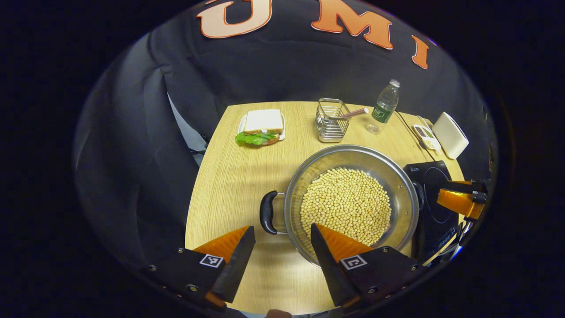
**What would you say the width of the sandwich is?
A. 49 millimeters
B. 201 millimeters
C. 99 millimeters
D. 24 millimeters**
C.

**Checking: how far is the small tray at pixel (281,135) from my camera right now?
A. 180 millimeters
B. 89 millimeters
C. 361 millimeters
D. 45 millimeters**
C.

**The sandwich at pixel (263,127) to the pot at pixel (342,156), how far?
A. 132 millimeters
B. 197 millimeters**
B.

